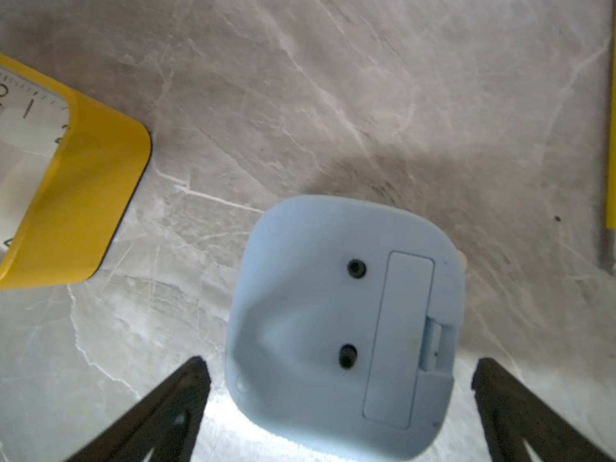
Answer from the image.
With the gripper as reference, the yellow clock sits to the left.
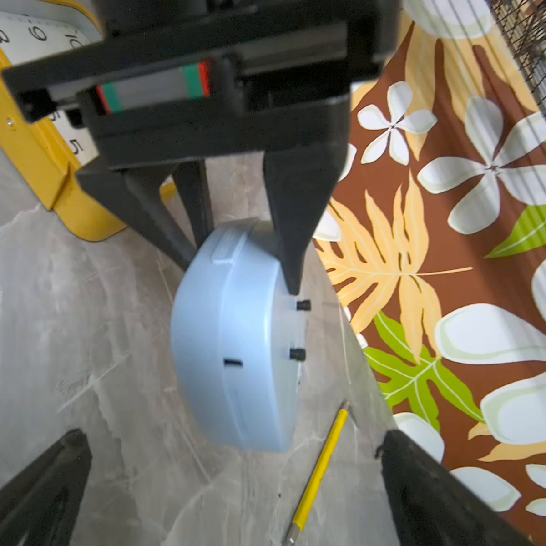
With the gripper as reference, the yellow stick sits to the right.
